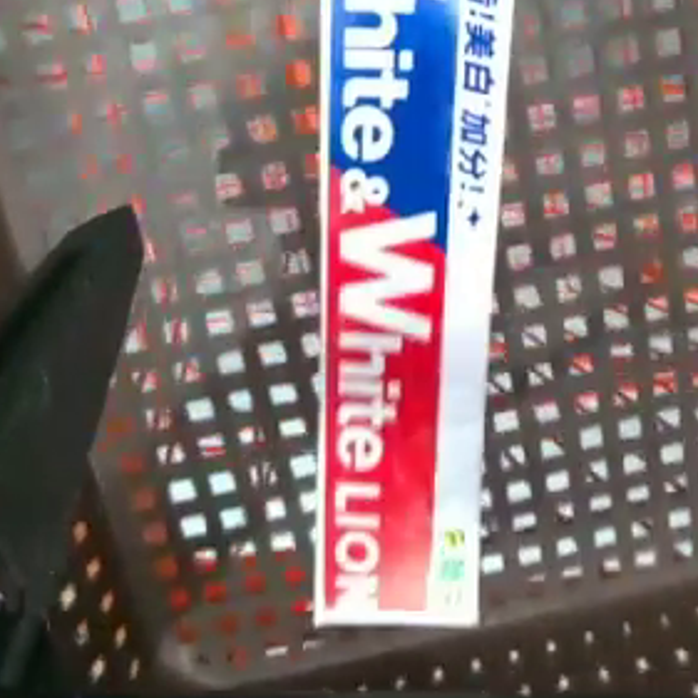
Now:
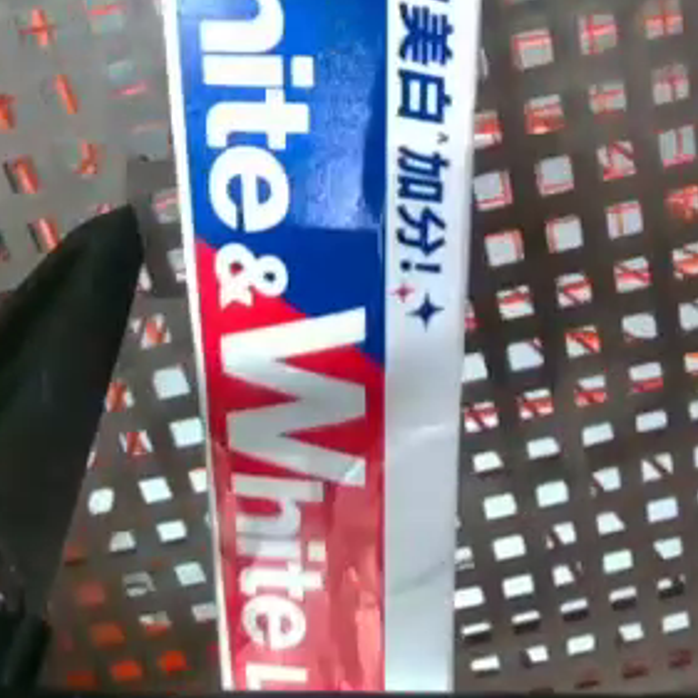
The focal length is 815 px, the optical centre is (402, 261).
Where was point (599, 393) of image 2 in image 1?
[580, 331]
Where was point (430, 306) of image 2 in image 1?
[476, 215]
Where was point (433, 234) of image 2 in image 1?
[480, 166]
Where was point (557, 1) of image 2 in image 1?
[551, 38]
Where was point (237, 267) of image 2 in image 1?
[355, 184]
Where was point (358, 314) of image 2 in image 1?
[431, 216]
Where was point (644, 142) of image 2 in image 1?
[614, 143]
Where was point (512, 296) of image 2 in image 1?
[520, 253]
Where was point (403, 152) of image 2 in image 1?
[464, 113]
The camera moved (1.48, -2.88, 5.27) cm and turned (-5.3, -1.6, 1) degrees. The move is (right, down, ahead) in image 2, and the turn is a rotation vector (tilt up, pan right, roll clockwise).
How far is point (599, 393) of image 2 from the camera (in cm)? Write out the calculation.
Same point in image 1: (580, 331)
Lens distortion: small
With the camera's turn undone = (580, 331) rotated by (5.3, 1.6, -1) degrees = (604, 252)
Parallax in y = 252 − 393 = -141 px
Pixels from centre = 252 − 261 = -9 px
Depth = (focal length × move down − pixels from centre × move ahead) ÷ parallax = (815 × (-2.88) − (-9) × 5.27) ÷ (-141) = (-2347.2 − (-47.43)) ÷ (-141) = -2299.77 ÷ (-141) = 16.3 cm
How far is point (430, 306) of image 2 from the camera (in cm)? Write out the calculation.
Same point in image 1: (476, 215)
Lens distortion: small
With the camera's turn undone = (476, 215) rotated by (5.3, 1.6, -1) degrees = (498, 137)
Parallax in y = 137 − 306 = -169 px
Pixels from centre = 137 − 261 = -124 px
Depth = (focal length × move down − pixels from centre × move ahead) ÷ parallax = (815 × (-2.88) − (-124) × 5.27) ÷ (-169) = (-2347.2 − (-653.48)) ÷ (-169) = -1693.72 ÷ (-169) = 10.0 cm
